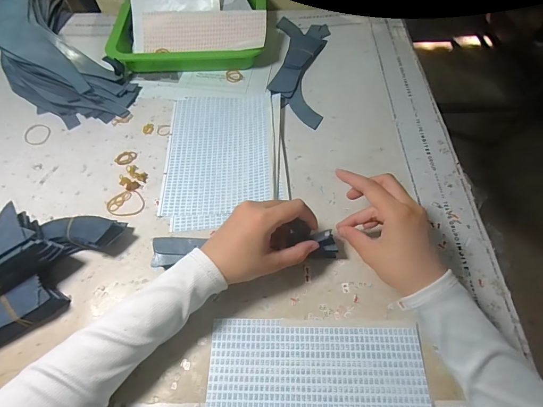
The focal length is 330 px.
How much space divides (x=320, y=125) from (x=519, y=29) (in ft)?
6.609

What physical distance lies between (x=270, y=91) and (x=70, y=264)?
0.360m

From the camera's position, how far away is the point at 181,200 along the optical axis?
42.5cm

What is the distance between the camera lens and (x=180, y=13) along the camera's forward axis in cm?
55.3

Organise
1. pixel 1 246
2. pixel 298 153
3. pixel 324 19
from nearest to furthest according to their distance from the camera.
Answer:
pixel 1 246 → pixel 298 153 → pixel 324 19

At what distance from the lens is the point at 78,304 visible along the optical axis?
354mm

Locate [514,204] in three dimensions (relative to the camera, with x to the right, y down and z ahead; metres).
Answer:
(1.220, 0.007, 1.664)

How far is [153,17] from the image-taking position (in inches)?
21.84

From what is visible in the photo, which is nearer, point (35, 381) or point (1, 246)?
point (35, 381)

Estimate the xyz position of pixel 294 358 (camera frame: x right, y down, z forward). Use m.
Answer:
(0.023, 0.151, 0.322)

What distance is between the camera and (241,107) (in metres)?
0.503

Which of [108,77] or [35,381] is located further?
[108,77]

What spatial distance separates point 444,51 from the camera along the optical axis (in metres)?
2.075

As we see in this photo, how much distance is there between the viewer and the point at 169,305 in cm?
29.2

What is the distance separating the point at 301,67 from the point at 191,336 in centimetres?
43.5

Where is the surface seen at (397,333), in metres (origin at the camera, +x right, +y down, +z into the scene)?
(0.125, 0.129, 0.329)

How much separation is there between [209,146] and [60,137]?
8.74 inches

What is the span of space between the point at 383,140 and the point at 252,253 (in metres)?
0.274

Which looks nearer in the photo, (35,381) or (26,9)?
(35,381)

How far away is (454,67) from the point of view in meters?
2.010

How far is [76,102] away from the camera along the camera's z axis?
0.498m

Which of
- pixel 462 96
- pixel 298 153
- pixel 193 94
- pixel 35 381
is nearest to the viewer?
pixel 35 381

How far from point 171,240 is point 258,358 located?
0.152 meters
